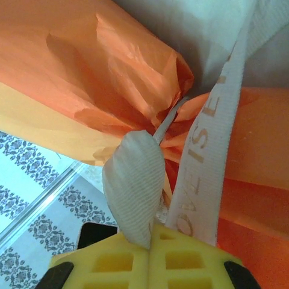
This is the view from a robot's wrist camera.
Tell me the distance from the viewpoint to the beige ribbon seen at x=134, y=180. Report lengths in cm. The beige ribbon seen at x=134, y=180 sits about 7.3 cm away.
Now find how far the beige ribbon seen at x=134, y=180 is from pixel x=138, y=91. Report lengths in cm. About 5.5 cm.
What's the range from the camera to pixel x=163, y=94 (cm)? 11.3 cm from the camera.
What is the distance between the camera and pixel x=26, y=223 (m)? 0.784 m or so.
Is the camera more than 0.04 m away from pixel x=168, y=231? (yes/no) Yes.
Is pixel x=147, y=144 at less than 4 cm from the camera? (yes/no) No.
